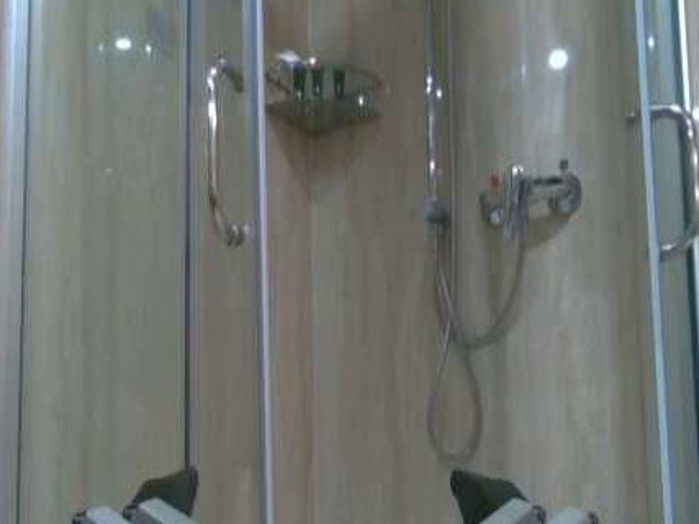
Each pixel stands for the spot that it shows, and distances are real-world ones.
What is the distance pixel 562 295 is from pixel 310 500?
2.318 feet

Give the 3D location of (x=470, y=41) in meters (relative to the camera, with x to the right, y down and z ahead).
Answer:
(0.277, -0.377, 1.289)

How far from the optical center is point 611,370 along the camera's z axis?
1.074 meters

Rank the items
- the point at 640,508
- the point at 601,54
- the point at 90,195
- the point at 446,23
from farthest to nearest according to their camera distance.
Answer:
1. the point at 446,23
2. the point at 601,54
3. the point at 640,508
4. the point at 90,195

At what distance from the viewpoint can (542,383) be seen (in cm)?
112.8

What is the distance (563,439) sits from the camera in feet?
3.590

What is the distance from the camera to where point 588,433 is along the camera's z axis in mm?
1075

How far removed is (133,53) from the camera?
653 mm

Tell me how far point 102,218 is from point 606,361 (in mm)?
932

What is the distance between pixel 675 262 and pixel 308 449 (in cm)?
91.7

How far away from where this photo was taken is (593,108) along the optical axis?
1152 millimetres

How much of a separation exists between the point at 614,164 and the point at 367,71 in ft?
2.024

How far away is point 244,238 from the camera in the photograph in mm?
568

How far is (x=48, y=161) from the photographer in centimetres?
72.4

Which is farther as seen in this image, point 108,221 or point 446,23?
point 446,23

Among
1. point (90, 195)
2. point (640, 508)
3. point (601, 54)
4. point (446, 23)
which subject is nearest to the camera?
point (90, 195)

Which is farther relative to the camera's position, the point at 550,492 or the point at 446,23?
the point at 446,23

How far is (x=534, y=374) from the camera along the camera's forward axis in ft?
3.732

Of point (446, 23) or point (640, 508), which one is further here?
point (446, 23)

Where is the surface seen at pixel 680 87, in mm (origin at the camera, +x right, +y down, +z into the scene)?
(426, -167, 746)

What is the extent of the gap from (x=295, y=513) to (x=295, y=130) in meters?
0.743

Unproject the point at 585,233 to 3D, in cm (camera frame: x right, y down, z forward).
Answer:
(47.3, -4.1, 113.0)

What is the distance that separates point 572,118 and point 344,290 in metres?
0.589
